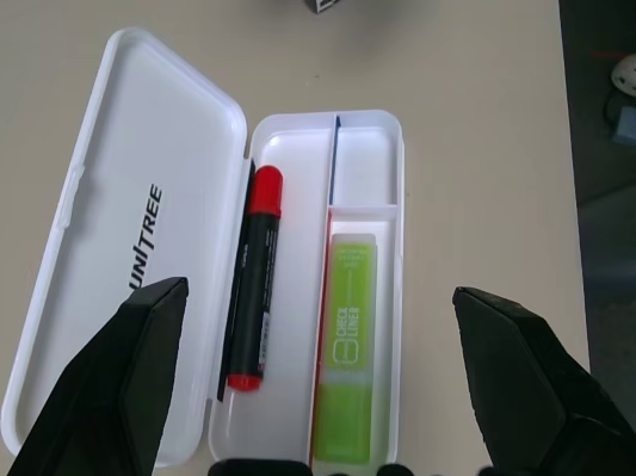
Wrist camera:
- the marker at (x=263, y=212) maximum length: 126 mm
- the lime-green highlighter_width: 24 mm
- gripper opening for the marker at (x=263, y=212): 16 mm
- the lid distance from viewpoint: 228 mm
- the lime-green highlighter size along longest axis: 112 mm
